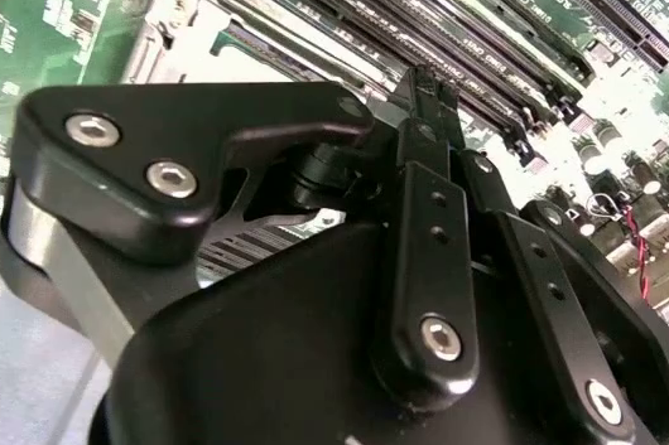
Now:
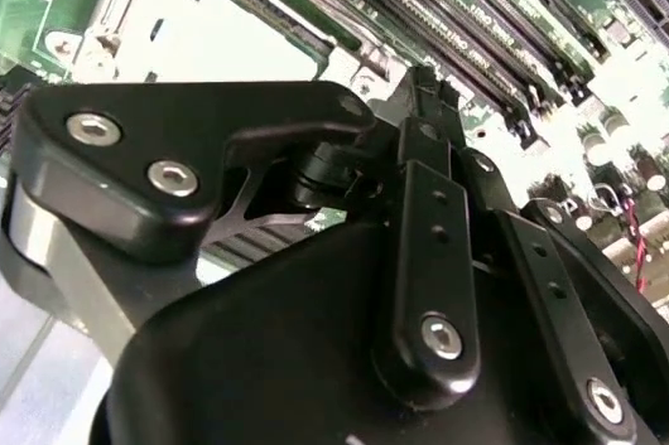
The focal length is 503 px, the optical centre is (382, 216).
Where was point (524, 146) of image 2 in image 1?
[523, 163]
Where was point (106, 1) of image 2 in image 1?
[134, 62]
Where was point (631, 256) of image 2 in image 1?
[634, 258]
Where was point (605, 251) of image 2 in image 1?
[608, 256]
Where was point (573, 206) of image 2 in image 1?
[575, 214]
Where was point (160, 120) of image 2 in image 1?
on the gripper
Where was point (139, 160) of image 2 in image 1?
on the gripper
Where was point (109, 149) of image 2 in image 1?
on the gripper
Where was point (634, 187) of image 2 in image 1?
[631, 192]
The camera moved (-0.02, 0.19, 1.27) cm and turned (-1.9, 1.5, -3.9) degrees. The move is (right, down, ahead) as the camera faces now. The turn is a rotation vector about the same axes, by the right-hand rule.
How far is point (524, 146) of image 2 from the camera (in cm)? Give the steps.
Match in image 1: (523, 163)
Lens distortion: small
Without the rotation = (523, 163) rotated by (1.9, -1.5, 3.9) degrees = (513, 156)
Parallax in x = 513 - 524 = -11 px
Pixels from centre = 513 - 382 = 131 px
Depth = (focal length * move right - pixels from centre * move ahead) / parallax = (503 * (-0.02) - 131 * 1.27) / (-11) = (-10.06 - 166.37) / (-11) = -176.43 / (-11) = 16.0 cm
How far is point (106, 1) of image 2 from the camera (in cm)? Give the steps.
Match in image 1: (134, 62)
Lens distortion: small
Without the rotation = (134, 62) rotated by (1.9, -1.5, 3.9) degrees = (126, 24)
Parallax in y = 24 - 1 = 23 px
Pixels from centre = 24 - 216 = -192 px
Depth = (focal length * move down - pixels from centre * move ahead) / parallax = (503 * 0.19 - (-192) * 1.27) / 23 = (95.57 - (-243.84)) / 23 = 339.41 / 23 = 14.8 cm
